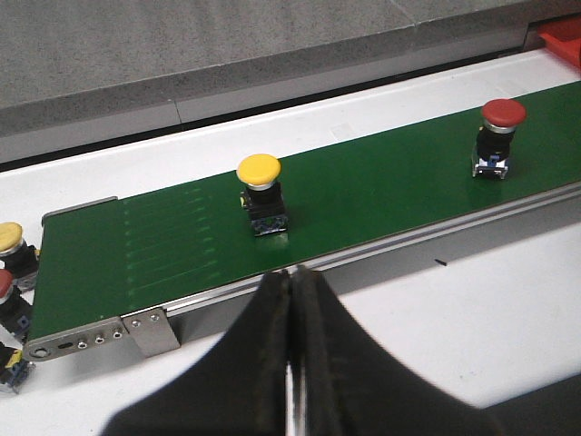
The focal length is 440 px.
Question: What depth does the camera see pixel [427, 181] at?
Answer: 45.9 centimeters

Question: If you measured from the camera, how much farther would pixel [52, 43] be than pixel [127, 187]?
Answer: 10.7 centimeters

Question: For this image, is the camera closer to pixel [104, 34] or not, when compared with pixel [278, 213]? Return a boolean.
Answer: False

